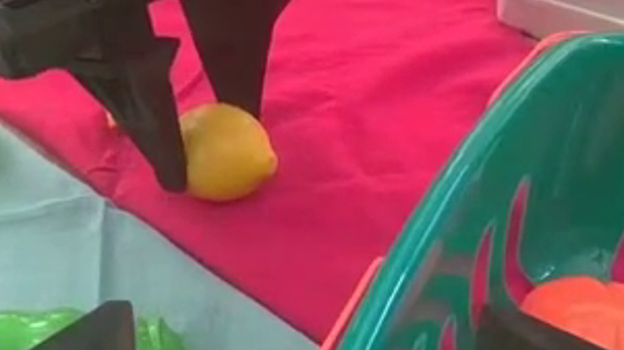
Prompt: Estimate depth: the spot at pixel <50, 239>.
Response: About 29.0 centimeters

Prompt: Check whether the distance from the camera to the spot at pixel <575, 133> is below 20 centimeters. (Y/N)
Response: N

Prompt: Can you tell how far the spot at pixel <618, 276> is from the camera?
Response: About 27.2 centimeters

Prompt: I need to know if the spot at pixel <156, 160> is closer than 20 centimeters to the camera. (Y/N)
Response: N

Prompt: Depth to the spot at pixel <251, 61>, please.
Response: About 30.5 centimeters

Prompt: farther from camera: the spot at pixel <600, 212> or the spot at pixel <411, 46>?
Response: The spot at pixel <411, 46>

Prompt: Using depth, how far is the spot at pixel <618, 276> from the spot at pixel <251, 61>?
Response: About 17.4 centimeters

